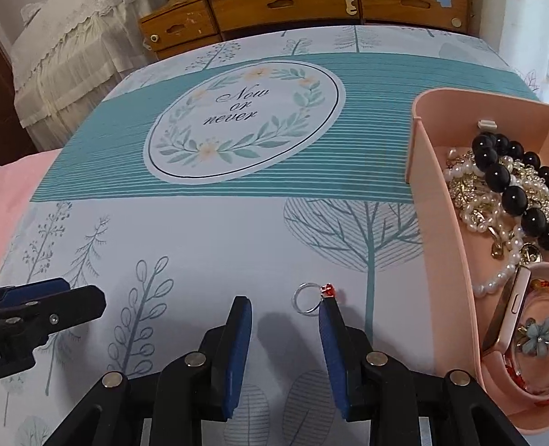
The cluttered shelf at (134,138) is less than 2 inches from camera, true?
Not found.
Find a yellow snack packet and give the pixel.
No yellow snack packet visible.
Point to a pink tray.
(445,245)
